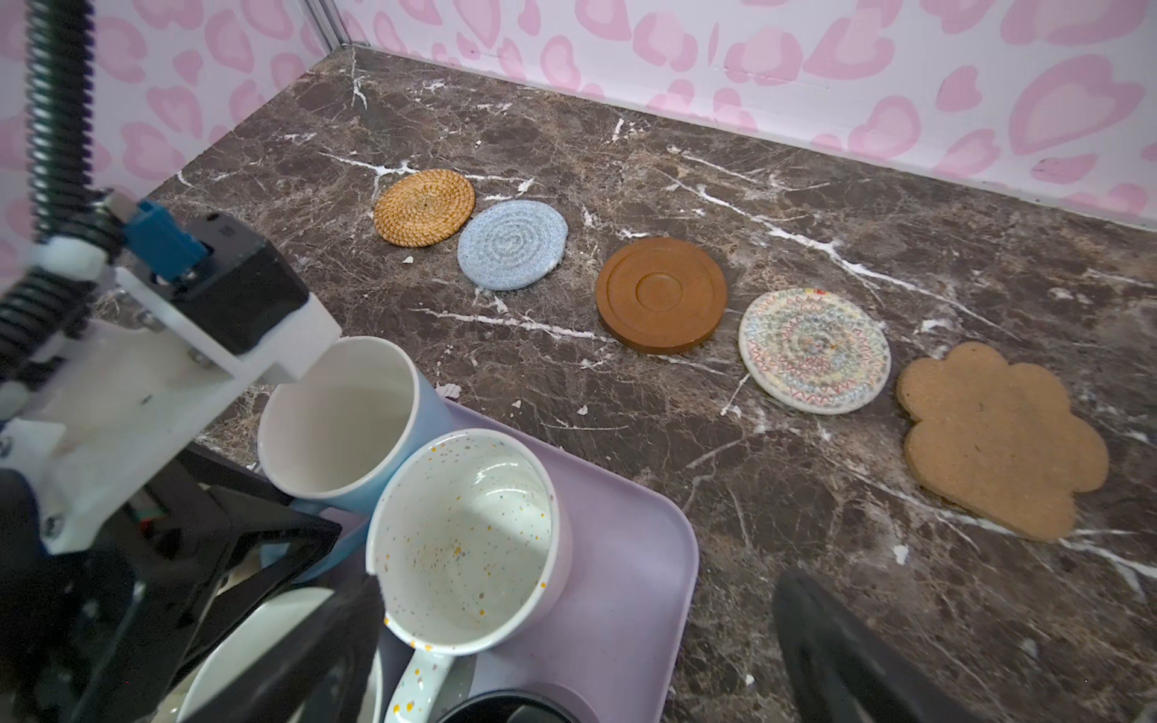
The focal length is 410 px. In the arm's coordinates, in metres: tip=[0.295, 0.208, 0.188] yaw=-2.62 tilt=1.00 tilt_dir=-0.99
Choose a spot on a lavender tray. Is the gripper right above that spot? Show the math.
Lavender tray: pixel (596, 656)
Going straight down, the gripper lands at: (600, 605)
Error right in the picture ≈ -0.002 m
Error up in the picture ≈ -0.024 m
Picture right, in the arm's axes = (cos(yaw), sin(yaw)) = (cos(-2.62), sin(-2.62)) = (-0.867, -0.498)
Picture up, in the arm's axes = (-sin(yaw), cos(yaw)) = (0.498, -0.867)
Move = error right · picture right + error up · picture up = -0.002 · (-0.867, -0.498) + (-0.024) · (0.498, -0.867) = (-0.010, 0.022) m
New position = tip + move = (0.295, 0.208) + (-0.010, 0.022) = (0.285, 0.230) m
Distance to move = √((-0.010)² + 0.022²) = 0.024 m
Lined up (within 0.02 m)? 0.024 ≥ 0.02, so no
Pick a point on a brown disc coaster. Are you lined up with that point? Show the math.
Brown disc coaster: pixel (660, 290)
Going straight down, the gripper lands at: (600, 605)
Error right in the picture ≈ 0.061 m
Error up in the picture ≈ 0.219 m
Picture right, in the arm's axes = (cos(yaw), sin(yaw)) = (cos(-2.62), sin(-2.62)) = (-0.867, -0.498)
Picture up, in the arm's axes = (-sin(yaw), cos(yaw)) = (0.498, -0.867)
Move = error right · picture right + error up · picture up = 0.061 · (-0.867, -0.498) + 0.219 · (0.498, -0.867) = (0.056, -0.220) m
New position = tip + move = (0.295, 0.208) + (0.056, -0.220) = (0.351, -0.012) m
Distance to move = √(0.056² + (-0.220)²) = 0.227 m
Lined up (within 0.02 m)? 0.227 ≥ 0.02, so no
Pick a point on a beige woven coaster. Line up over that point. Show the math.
Beige woven coaster: pixel (423, 209)
Going straight down, the gripper lands at: (600, 605)
Error right in the picture ≈ -0.169 m
Error up in the picture ≈ 0.340 m
Picture right, in the arm's axes = (cos(yaw), sin(yaw)) = (cos(-2.62), sin(-2.62)) = (-0.867, -0.498)
Picture up, in the arm's axes = (-sin(yaw), cos(yaw)) = (0.498, -0.867)
Move = error right · picture right + error up · picture up = -0.169 · (-0.867, -0.498) + 0.340 · (0.498, -0.867) = (0.316, -0.211) m
New position = tip + move = (0.295, 0.208) + (0.316, -0.211) = (0.611, -0.003) m
Distance to move = √(0.316² + (-0.211)²) = 0.380 m
Lined up before moving (within 0.02 m)? 0.380 ≥ 0.02, so no
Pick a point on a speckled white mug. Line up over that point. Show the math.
Speckled white mug: pixel (467, 548)
Going straight down, the gripper lands at: (600, 605)
Error right in the picture ≈ -0.086 m
Error up in the picture ≈ 0.032 m
Picture right, in the arm's axes = (cos(yaw), sin(yaw)) = (cos(-2.62), sin(-2.62)) = (-0.867, -0.498)
Picture up, in the arm's axes = (-sin(yaw), cos(yaw)) = (0.498, -0.867)
Move = error right · picture right + error up · picture up = -0.086 · (-0.867, -0.498) + 0.032 · (0.498, -0.867) = (0.090, 0.015) m
New position = tip + move = (0.295, 0.208) + (0.090, 0.015) = (0.385, 0.223) m
Distance to move = √(0.090² + 0.015²) = 0.091 m
Lined up before moving (within 0.02 m)? 0.091 ≥ 0.02, so no
